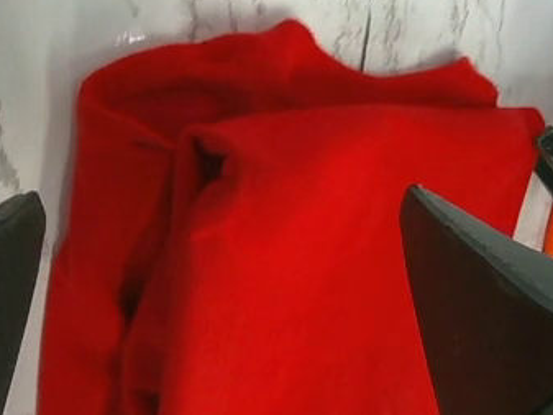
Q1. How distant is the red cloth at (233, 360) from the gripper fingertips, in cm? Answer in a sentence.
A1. The red cloth at (233, 360) is located 5.9cm from the end effector's fingertips.

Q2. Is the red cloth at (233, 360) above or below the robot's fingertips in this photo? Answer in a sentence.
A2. In the photo, the red cloth at (233, 360) is below the robot's fingertips.

